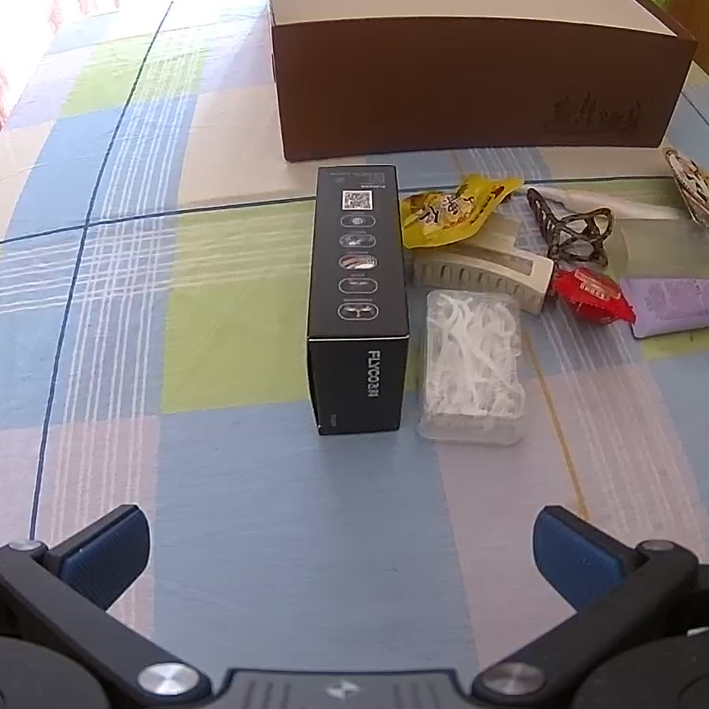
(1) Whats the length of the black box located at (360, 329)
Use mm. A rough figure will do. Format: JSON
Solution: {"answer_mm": 143}
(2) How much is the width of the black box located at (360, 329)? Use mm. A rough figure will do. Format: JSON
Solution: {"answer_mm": 42}
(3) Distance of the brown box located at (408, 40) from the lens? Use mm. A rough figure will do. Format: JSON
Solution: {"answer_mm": 357}
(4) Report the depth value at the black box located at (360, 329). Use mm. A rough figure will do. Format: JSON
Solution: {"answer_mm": 248}
